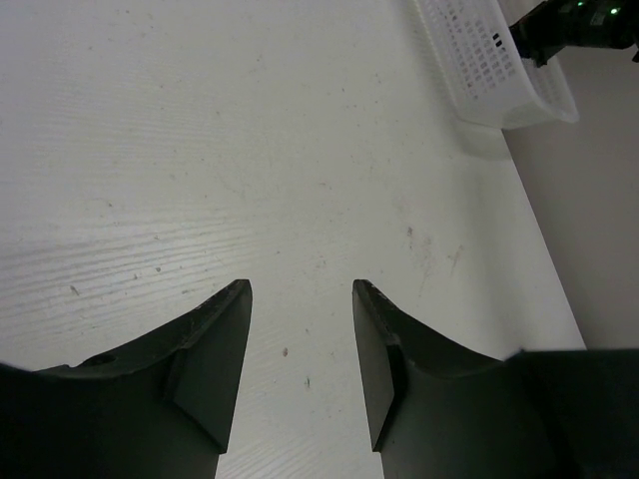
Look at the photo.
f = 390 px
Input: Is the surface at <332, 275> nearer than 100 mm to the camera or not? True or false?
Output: False
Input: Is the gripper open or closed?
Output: It is open.
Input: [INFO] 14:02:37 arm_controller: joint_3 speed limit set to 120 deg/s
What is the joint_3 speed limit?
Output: The joint_3 speed limit is 120 deg/s.
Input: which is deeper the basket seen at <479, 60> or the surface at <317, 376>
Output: The basket seen at <479, 60>
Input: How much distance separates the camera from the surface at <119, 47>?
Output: 247 mm
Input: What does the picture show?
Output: Two dark gripper fingers are over a pale, scuffed surface, with a white plastic basket holding something dark at the upper right.
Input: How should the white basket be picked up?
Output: Grip it gently by the rim and keep it level so nothing inside falls out.
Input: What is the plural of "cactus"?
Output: Cacti or cactuses
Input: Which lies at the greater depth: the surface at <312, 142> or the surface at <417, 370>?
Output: The surface at <312, 142>
